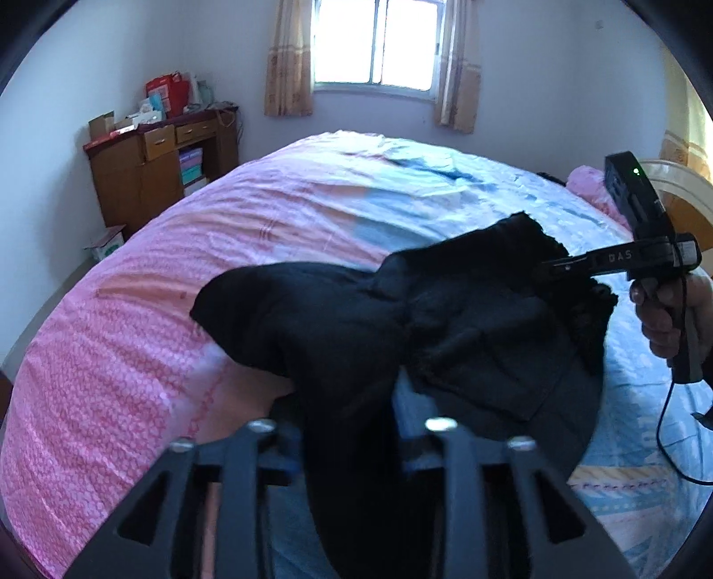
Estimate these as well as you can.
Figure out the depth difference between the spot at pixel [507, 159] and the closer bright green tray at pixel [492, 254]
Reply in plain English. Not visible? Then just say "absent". absent
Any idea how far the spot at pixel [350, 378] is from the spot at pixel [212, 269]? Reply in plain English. From the spot at pixel [350, 378] to the spot at pixel [212, 269] it is 173 mm.
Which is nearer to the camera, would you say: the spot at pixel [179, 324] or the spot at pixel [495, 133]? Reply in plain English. From the camera's viewpoint, the closer of the spot at pixel [179, 324] and the spot at pixel [495, 133] is the spot at pixel [179, 324].
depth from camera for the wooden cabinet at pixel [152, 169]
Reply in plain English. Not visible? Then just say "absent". The depth of the wooden cabinet at pixel [152, 169] is 1057 mm.
